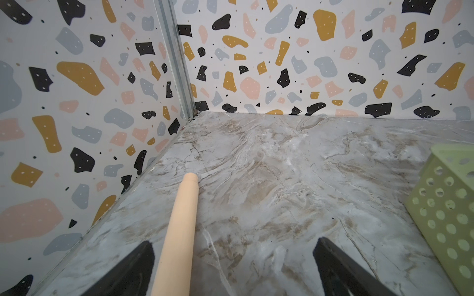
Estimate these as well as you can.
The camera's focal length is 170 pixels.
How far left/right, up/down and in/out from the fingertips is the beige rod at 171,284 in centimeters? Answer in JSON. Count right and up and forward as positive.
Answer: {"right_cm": -5.7, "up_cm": -8.4, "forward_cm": 2.8}
